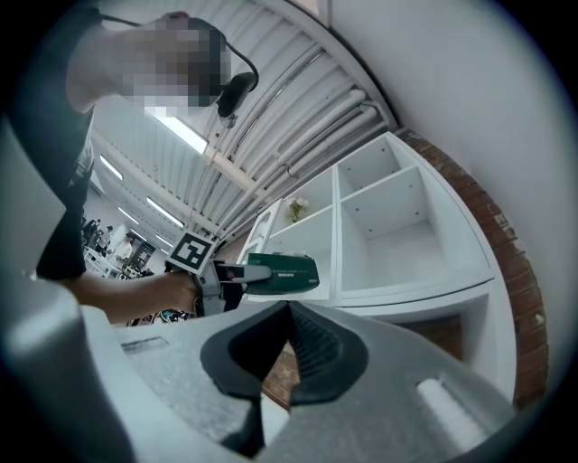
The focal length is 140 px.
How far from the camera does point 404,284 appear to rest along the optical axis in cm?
18.8

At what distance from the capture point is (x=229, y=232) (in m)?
2.715

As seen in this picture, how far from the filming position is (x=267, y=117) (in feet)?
4.404

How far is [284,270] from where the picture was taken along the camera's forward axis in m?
0.265

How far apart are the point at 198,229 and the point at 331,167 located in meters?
4.404

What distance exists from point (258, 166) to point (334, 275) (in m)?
1.995

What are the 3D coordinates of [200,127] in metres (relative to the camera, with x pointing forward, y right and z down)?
(1.481, -1.291, -1.474)

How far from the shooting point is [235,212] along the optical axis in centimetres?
217.5

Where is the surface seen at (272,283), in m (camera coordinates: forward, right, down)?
(0.249, -0.033, 0.102)

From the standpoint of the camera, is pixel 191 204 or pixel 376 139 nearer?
pixel 376 139

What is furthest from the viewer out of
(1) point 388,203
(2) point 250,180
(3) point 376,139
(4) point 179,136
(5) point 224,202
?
(5) point 224,202

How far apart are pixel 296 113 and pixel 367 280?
67.56 inches

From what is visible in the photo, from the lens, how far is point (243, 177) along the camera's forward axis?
6.537ft

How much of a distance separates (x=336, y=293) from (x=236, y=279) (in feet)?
0.696

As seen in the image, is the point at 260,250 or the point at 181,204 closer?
the point at 260,250

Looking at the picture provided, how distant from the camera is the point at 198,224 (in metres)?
3.643

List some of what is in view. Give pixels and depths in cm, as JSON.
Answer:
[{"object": "shelf", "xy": [388, 226], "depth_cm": 46.8}, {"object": "pack", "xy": [280, 274], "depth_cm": 26.0}]

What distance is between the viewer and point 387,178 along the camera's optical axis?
1.102ft
